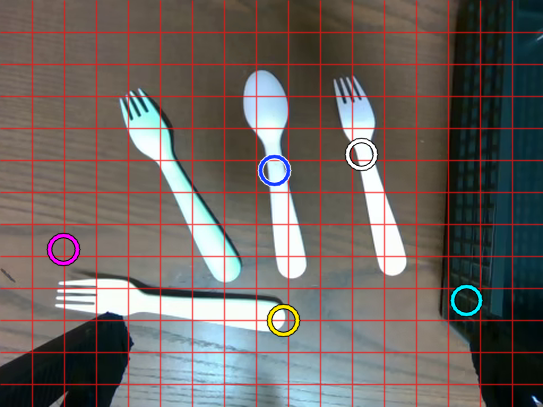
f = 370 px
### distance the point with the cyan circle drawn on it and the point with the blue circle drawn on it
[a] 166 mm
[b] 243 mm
[a] 166 mm

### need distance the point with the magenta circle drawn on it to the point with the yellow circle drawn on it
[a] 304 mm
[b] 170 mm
[b] 170 mm

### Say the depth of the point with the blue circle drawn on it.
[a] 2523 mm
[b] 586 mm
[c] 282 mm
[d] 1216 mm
[c] 282 mm

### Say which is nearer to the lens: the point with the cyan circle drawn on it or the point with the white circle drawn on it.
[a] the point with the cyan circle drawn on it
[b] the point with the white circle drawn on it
[a] the point with the cyan circle drawn on it

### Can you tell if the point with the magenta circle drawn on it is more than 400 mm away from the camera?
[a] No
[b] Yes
[a] No

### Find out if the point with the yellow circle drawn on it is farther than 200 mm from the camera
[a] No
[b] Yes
[b] Yes

